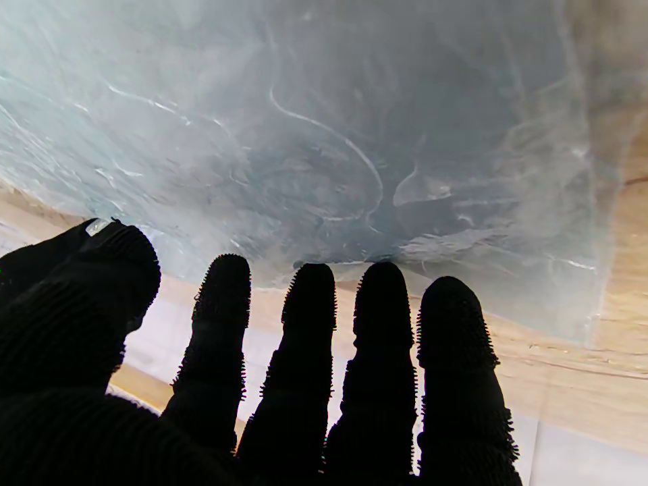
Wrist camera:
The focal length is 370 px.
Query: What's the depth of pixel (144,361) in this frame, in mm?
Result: about 597 mm
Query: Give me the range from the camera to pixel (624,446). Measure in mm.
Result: about 306 mm
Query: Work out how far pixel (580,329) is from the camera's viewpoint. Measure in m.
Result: about 0.139 m
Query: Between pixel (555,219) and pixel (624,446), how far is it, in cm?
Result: about 32.5 cm
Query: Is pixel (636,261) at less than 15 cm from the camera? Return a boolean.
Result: true
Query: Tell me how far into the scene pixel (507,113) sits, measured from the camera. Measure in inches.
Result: about 2.7 in
